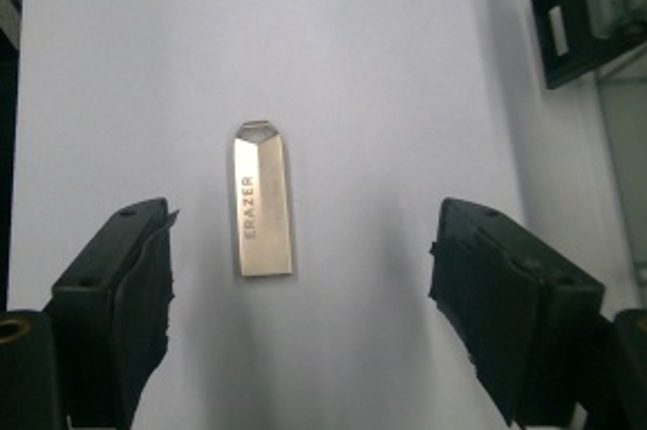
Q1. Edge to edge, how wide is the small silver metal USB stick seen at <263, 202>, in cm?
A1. 1.2 cm

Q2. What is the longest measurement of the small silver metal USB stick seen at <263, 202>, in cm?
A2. 3.8 cm

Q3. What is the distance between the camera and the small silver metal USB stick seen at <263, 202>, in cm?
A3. 11.8 cm

